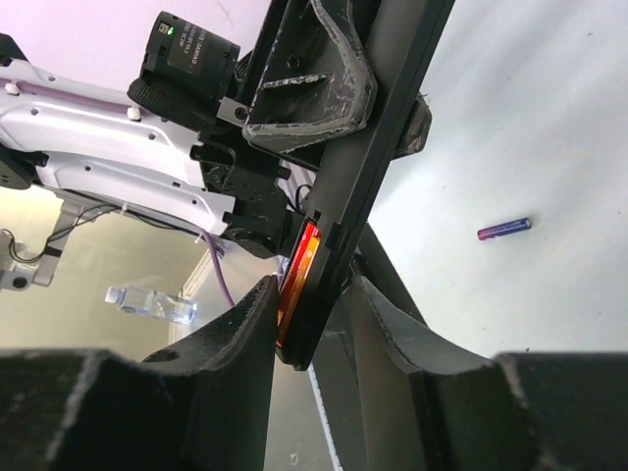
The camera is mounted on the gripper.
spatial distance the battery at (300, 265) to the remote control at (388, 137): 2.1 in.
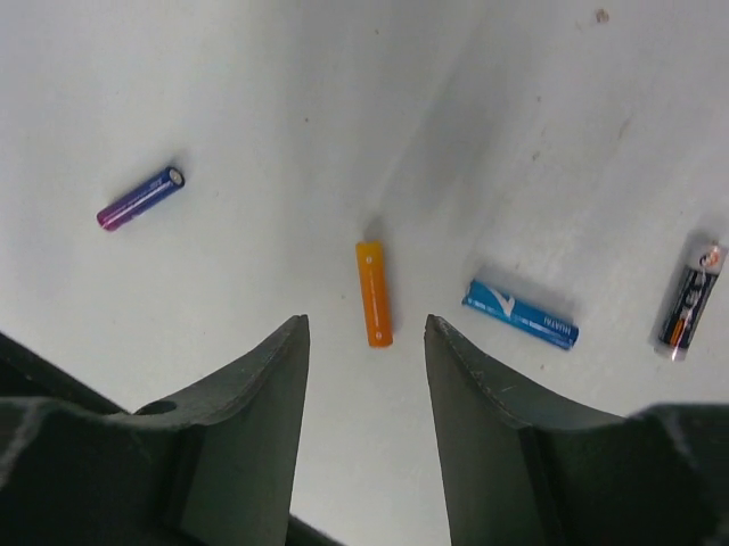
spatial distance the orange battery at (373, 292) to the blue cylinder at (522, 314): 2.2 in.
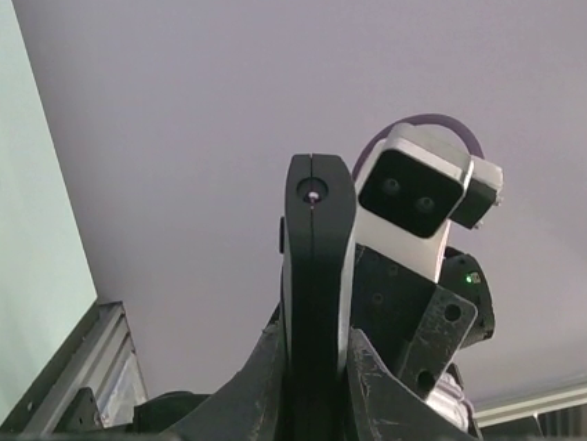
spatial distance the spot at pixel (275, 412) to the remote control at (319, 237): 1.2 in.
